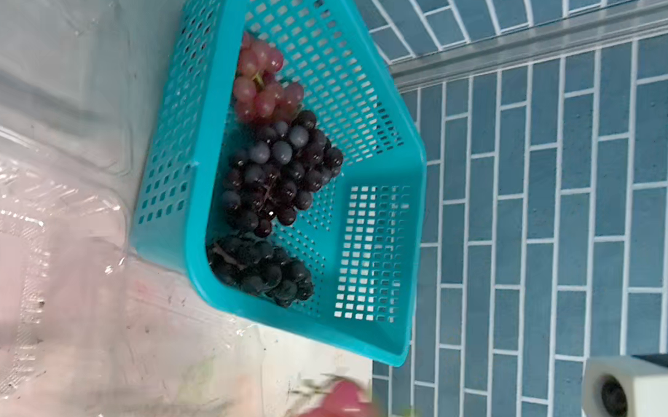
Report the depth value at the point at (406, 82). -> Depth: 72.2 cm.
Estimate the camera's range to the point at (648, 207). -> The camera is 55.2 cm from the point at (648, 207).
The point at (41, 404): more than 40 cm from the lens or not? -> no
